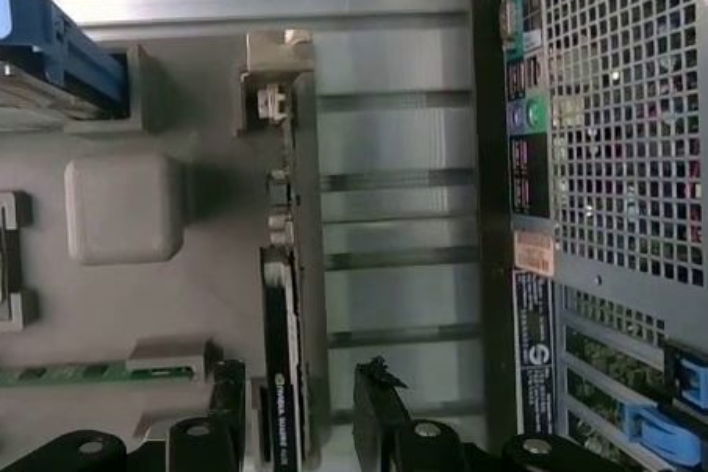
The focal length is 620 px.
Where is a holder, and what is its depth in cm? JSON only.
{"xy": [122, 210], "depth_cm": 15.9}
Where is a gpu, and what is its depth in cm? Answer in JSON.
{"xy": [285, 363], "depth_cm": 22.7}
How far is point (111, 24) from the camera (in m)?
0.30
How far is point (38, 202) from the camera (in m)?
0.29
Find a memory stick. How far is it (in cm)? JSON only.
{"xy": [44, 375], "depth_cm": 28.3}
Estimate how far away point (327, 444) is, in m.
0.31
